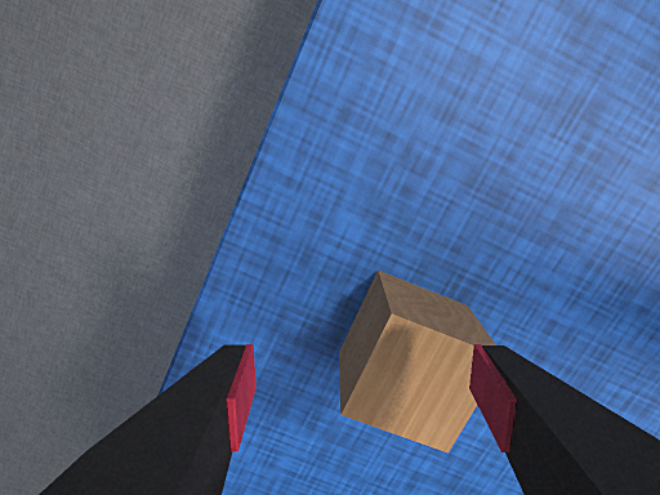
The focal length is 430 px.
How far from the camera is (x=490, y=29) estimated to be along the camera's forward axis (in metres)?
0.197

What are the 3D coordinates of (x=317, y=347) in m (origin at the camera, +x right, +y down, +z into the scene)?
(-0.007, 0.056, 0.244)

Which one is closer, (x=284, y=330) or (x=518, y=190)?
(x=518, y=190)

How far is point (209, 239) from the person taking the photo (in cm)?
107.9

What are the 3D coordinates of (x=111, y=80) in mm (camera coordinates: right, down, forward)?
(-491, -375, 973)

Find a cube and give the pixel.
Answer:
[410,362]

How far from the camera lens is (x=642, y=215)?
0.222 metres

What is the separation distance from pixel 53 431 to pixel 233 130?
1.011m

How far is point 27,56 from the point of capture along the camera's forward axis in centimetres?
95.9

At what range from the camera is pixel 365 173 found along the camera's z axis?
21.6cm

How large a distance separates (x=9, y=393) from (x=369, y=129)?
1431mm

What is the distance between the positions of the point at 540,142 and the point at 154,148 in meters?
0.972

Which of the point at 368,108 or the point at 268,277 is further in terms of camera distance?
the point at 268,277

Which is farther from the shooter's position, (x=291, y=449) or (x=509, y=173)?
(x=291, y=449)

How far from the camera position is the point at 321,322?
240 mm

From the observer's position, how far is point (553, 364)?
9.72 inches

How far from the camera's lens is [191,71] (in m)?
0.967

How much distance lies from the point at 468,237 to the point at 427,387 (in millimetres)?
81
